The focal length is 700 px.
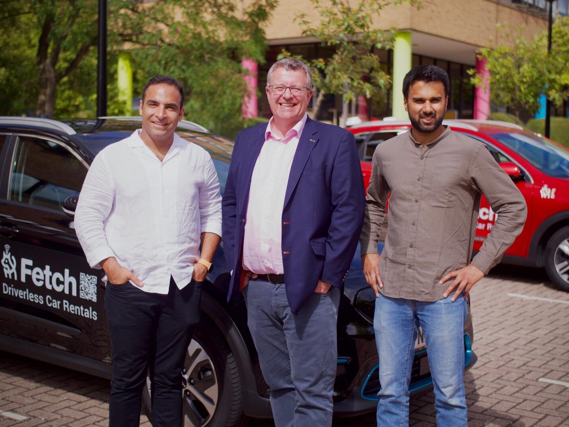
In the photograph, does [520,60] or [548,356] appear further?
[520,60]

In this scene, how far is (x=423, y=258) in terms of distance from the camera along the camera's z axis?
118 inches

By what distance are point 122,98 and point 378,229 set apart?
48.6ft

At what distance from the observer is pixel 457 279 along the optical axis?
295 centimetres

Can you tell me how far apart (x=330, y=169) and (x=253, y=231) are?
432mm

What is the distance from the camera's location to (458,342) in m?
2.99

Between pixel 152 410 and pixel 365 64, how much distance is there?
882cm

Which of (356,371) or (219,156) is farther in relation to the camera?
(219,156)

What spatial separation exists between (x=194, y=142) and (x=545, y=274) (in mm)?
5412

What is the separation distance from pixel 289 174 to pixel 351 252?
43 cm

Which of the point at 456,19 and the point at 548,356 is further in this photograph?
the point at 456,19

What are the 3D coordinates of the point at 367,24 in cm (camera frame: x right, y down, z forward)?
(130, -296, 1106)

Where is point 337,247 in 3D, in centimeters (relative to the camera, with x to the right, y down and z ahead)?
(22, 14, 297)

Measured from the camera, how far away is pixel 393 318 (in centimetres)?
308

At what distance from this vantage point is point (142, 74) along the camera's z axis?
17.1 metres

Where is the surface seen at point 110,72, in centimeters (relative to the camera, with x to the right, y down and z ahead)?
(-387, -313, 1573)

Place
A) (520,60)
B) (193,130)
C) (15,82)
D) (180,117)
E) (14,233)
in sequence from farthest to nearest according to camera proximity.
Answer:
1. (520,60)
2. (15,82)
3. (193,130)
4. (14,233)
5. (180,117)

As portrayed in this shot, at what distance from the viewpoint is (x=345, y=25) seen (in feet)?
35.7

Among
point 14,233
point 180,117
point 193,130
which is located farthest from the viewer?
point 193,130

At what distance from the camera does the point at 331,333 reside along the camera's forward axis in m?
3.09

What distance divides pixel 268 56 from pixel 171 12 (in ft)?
54.0

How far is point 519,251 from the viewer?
7759 mm

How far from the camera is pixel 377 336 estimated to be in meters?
3.13
